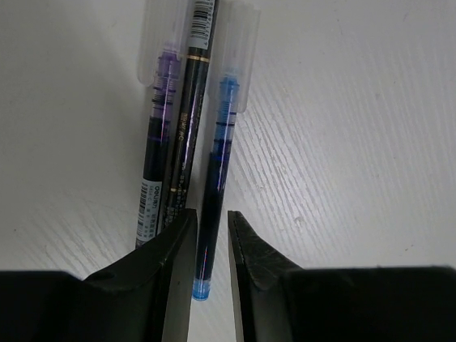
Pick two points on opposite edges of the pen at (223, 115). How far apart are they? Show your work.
Physical size ≈ 14.4 cm
Edges: (196, 299), (241, 2)
Size in pixels = √((241 - 196)² + (299 - 2)²) = 300 px
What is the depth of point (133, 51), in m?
0.131
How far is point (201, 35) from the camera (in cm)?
13.2
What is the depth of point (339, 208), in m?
0.178
